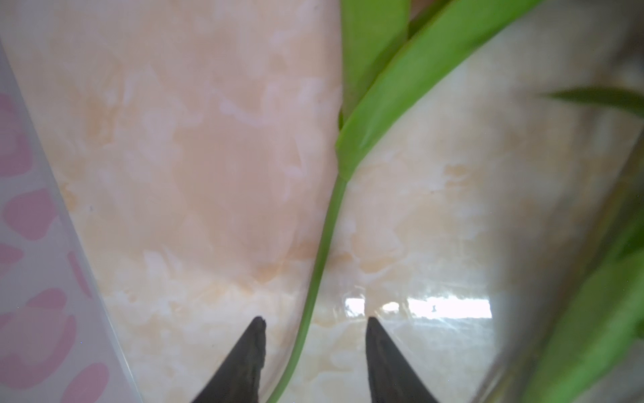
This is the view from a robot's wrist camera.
depth of pixel [177, 163] (m) = 0.101
depth of pixel [375, 225] (m) = 0.091
depth of pixel [466, 126] (m) = 0.075
pixel [87, 25] range from camera (m) = 0.092
